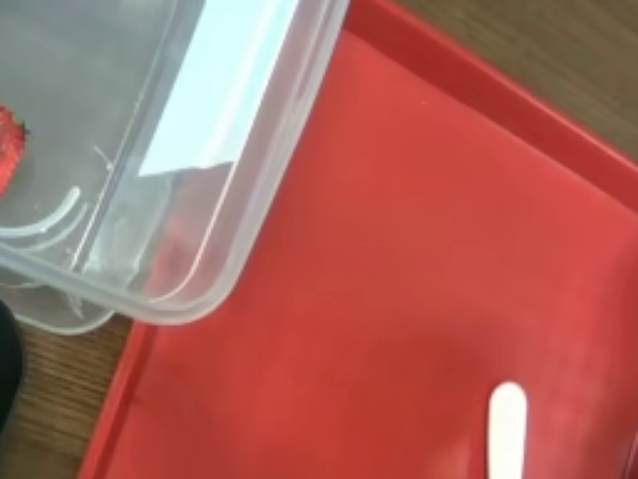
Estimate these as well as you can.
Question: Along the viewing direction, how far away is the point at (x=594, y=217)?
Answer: 43.5 cm

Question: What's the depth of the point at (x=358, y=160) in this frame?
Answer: 35.5 cm

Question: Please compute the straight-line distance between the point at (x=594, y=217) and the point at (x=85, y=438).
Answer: 27.6 cm

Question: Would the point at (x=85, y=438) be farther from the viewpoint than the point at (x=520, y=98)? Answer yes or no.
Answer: no

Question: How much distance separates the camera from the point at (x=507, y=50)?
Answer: 41.1 cm

